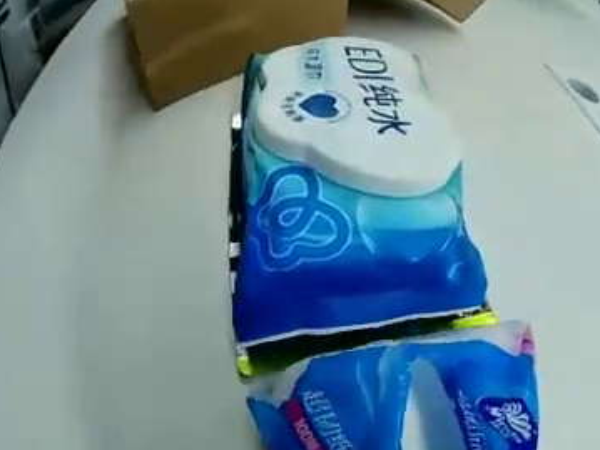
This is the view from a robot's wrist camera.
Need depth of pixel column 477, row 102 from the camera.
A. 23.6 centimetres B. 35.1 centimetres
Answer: A
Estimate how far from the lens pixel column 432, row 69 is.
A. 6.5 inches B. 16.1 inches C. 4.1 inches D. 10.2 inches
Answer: D
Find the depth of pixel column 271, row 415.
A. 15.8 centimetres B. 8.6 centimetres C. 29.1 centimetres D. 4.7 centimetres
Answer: B
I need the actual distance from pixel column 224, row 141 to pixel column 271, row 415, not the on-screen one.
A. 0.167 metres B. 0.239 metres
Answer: A
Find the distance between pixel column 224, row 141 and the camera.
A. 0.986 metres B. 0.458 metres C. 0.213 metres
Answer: C
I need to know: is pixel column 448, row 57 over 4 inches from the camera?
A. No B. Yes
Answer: B
